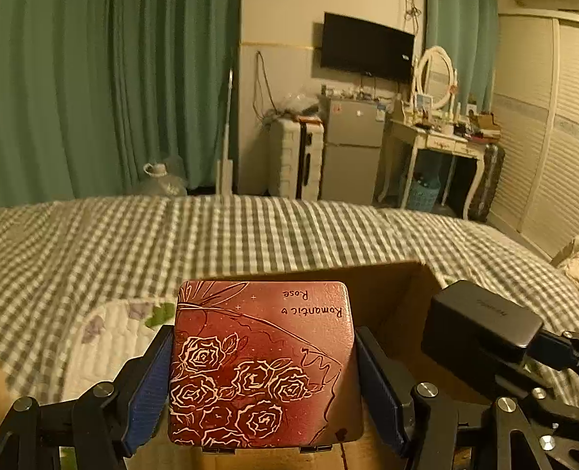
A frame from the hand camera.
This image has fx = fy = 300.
### What is the depth value of point (159, 220)? Answer in metres.
The distance from the camera to point (159, 220) is 0.464m.

### I'm trying to figure out how much farther back point (259, 262) is than point (506, 375). Any idea? Answer in metres.
Along the optical axis, point (259, 262) is offset behind point (506, 375) by 0.309m.

### I want to know how far the flat red square tin seen at (264, 363) is from the camera. Answer in metres.
In camera coordinates, the flat red square tin seen at (264, 363) has a depth of 0.092m.

### Estimate the true distance between point (259, 262) and the flat red square tin seen at (264, 363). Answer in metres.
The real-world distance between point (259, 262) and the flat red square tin seen at (264, 363) is approximately 0.316m.

### closest to cam between point (393, 460) and point (304, 183)?
From the camera's viewpoint, the closer of point (393, 460) and point (304, 183) is point (393, 460).

### Point (427, 22) closer than 3m to the lens?
Yes.

### Length of the straight line joining point (392, 140) and point (427, 22)? Answer in metres.
Taking depth into account, point (392, 140) and point (427, 22) are 1.105m apart.

